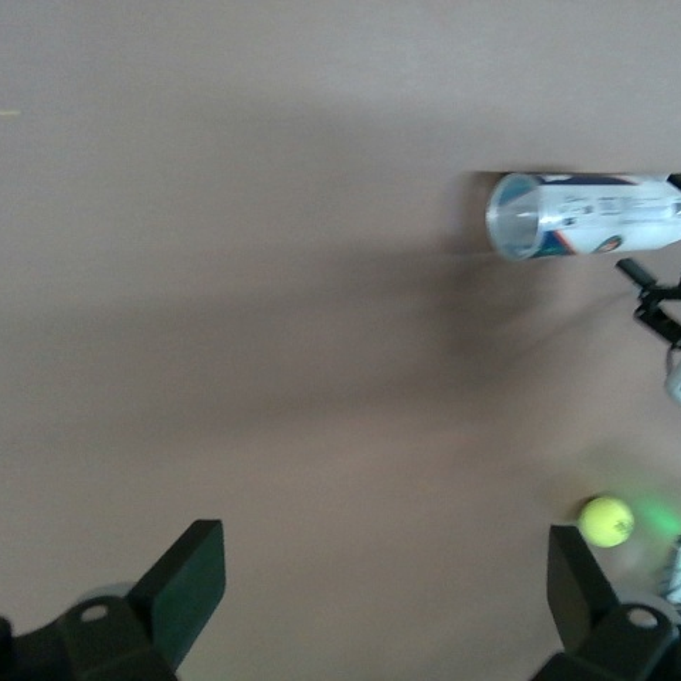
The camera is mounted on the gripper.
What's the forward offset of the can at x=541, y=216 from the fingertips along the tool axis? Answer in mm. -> ~305 millimetres
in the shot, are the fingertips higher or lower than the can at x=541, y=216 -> Lower
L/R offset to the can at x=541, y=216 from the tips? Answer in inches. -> Right by 4.3 inches
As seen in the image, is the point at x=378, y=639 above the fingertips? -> No
